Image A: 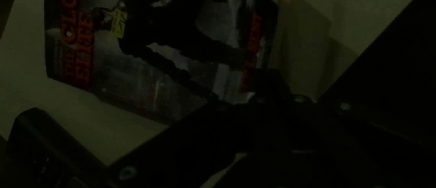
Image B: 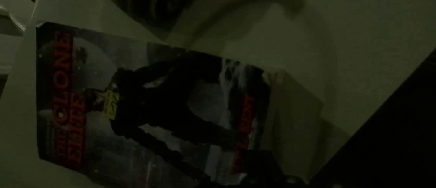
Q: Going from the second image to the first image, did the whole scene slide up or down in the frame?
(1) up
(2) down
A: 1
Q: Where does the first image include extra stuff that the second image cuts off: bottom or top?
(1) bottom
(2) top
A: 1
